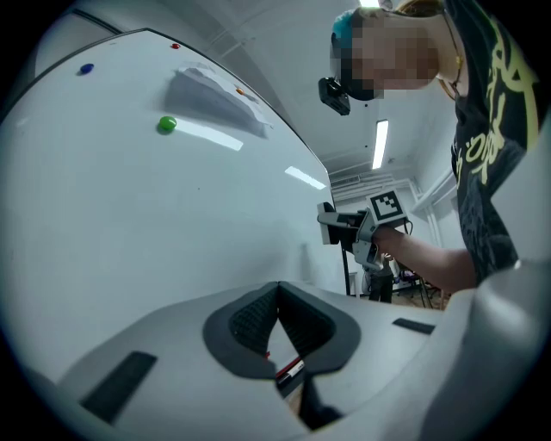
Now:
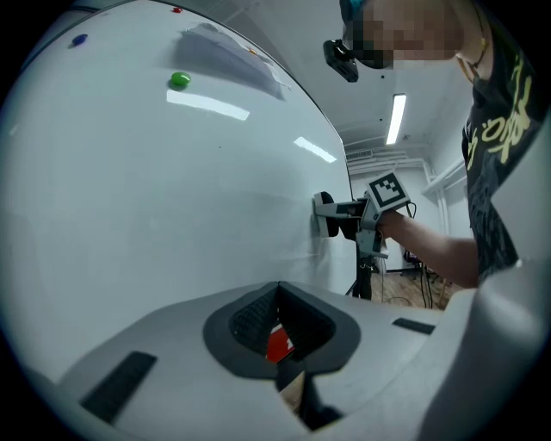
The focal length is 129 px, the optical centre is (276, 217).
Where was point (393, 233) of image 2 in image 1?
moved
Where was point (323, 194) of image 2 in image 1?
moved
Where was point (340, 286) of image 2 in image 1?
hidden
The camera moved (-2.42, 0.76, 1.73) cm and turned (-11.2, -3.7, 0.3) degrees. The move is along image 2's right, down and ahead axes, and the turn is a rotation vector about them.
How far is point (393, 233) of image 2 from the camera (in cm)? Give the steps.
Same point in image 1: it moved, so can't triangulate
Depth by eye ≈ 21.0 cm
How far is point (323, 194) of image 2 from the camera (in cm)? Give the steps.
Same point in image 1: it moved, so can't triangulate
Depth by eye ≈ 30.0 cm
